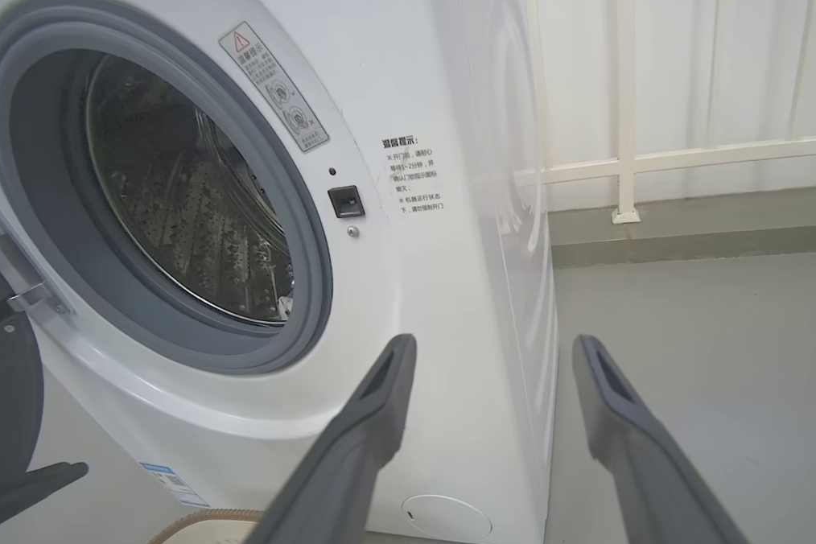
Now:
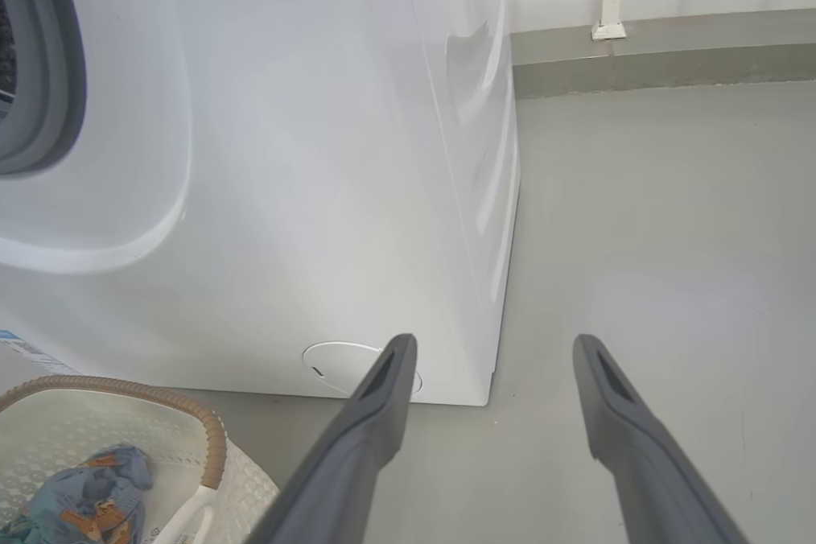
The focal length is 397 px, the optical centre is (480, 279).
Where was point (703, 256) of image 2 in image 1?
[716, 419]
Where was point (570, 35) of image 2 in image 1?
[594, 219]
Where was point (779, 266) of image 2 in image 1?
[781, 430]
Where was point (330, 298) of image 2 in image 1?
[439, 466]
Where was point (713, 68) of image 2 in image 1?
[715, 246]
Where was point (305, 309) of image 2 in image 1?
[419, 471]
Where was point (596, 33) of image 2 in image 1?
[616, 218]
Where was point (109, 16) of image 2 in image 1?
[351, 316]
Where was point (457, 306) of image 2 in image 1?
[526, 475]
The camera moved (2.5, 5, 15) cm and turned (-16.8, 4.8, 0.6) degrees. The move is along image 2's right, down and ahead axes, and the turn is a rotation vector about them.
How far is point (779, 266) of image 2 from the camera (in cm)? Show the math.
Match in image 1: (781, 430)
Lens distortion: too large to triangulate
Estimated depth ≈ 43.3 cm
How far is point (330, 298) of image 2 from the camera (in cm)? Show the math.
Match in image 1: (439, 466)
Lens distortion: small
Without the rotation = (439, 466) rotated by (16.8, -4.8, -0.6) degrees = (411, 340)
Shift in x = 411 − 330 = 81 px
Pixels from centre = 411 − 480 = -69 px
Depth = (focal length × move right − pixels from centre × move ahead) / shift = (397 × 2.5 − (-69) × 15) / 81 = (992.5 − (-1035)) / 81 = 2027.5 / 81 = 25.0 cm
